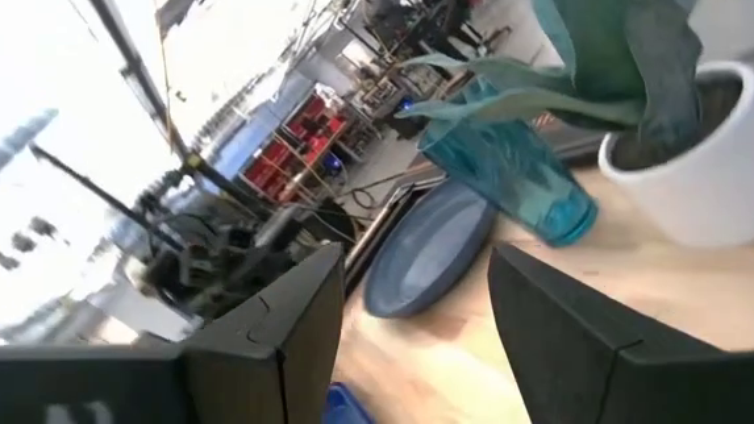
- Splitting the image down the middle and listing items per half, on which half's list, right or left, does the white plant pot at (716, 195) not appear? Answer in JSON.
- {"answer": "left"}
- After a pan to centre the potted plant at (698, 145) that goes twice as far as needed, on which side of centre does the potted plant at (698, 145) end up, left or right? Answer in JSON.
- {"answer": "left"}
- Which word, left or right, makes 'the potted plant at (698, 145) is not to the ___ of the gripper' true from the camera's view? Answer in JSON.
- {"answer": "left"}
